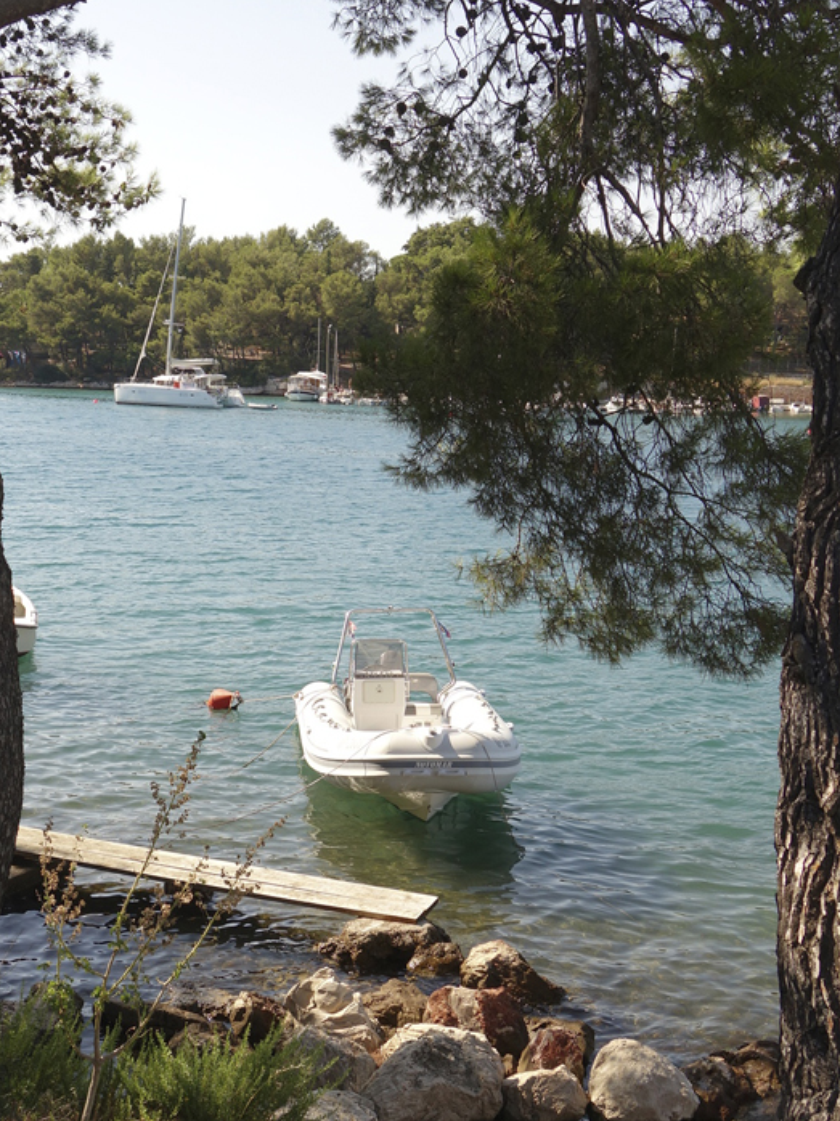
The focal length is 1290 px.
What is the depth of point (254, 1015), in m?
6.625
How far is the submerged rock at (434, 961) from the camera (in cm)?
814.8
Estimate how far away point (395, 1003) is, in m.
7.367
